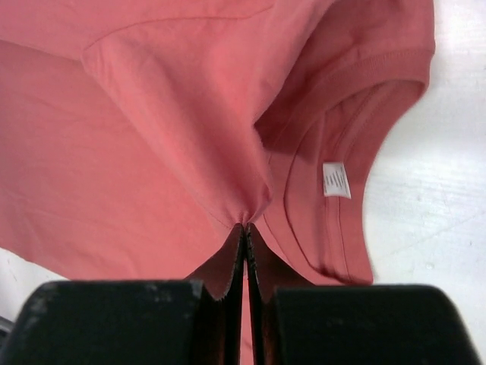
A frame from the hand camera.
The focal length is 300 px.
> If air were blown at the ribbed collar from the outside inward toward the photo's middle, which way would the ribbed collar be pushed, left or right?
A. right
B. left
B. left
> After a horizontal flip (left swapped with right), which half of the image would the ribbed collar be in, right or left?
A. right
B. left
B. left
